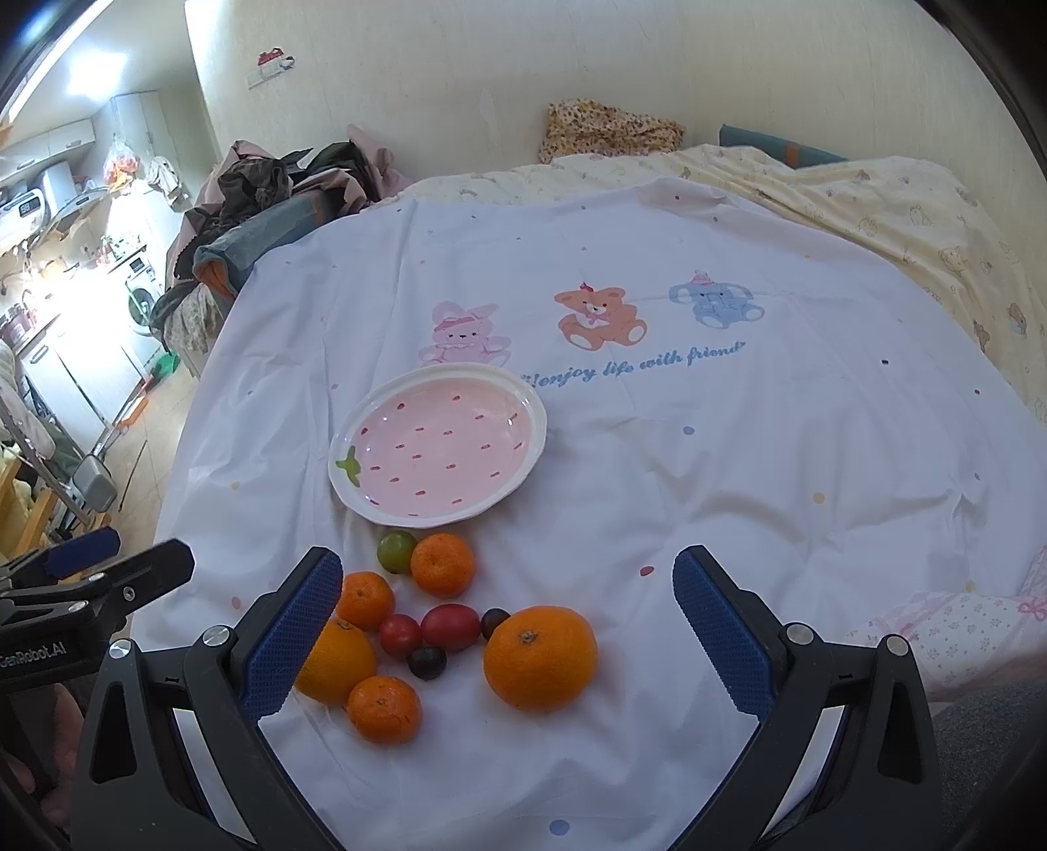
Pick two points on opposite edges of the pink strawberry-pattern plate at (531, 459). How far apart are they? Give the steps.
Actual size ~ 19.8 cm
Edges: (329, 473), (547, 418)
Apparent size = sqrt((547 - 329)**2 + (473 - 418)**2) = 225 px
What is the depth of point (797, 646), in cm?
5.6
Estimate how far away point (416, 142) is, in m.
1.260
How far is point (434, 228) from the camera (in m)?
0.714
